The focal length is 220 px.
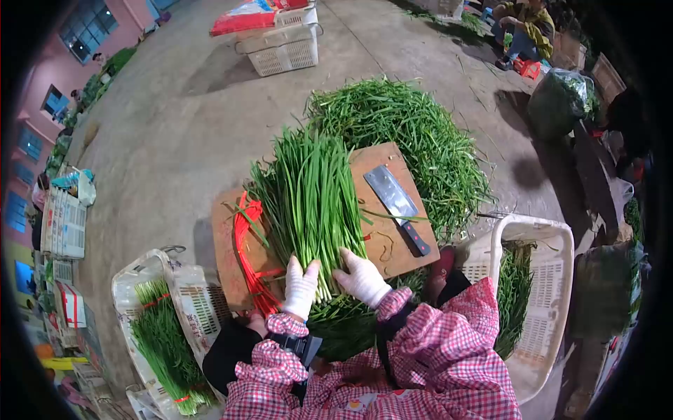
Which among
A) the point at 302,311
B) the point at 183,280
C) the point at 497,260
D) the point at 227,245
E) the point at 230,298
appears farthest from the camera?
the point at 183,280

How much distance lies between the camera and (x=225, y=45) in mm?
1458

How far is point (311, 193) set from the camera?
1.626 ft

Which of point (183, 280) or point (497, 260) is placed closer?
point (497, 260)

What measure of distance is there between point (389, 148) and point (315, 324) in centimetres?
64.9

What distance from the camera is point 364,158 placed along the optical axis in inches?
24.09

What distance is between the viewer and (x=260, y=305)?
0.507 metres

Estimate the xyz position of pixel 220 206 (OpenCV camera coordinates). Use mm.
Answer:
(-347, 6, 623)

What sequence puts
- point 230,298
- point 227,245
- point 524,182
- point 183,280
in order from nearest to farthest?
1. point 230,298
2. point 227,245
3. point 183,280
4. point 524,182

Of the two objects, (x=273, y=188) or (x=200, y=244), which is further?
(x=200, y=244)

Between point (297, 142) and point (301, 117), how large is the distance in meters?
0.575

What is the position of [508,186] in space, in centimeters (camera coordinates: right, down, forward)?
(91.7, -9.4, 82.3)

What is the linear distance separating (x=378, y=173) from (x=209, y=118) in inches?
45.13

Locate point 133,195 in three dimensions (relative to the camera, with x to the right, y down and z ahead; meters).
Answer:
(-1.164, -0.058, 0.879)

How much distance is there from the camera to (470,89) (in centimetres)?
103.1

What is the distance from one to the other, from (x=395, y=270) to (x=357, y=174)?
280 millimetres

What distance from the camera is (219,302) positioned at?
71.2cm

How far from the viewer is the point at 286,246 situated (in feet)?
1.680

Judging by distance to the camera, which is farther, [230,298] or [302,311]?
[230,298]

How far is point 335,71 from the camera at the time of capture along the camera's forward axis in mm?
1153

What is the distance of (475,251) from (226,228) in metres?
0.794

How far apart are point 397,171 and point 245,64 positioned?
138.3cm

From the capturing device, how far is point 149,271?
2.354 ft
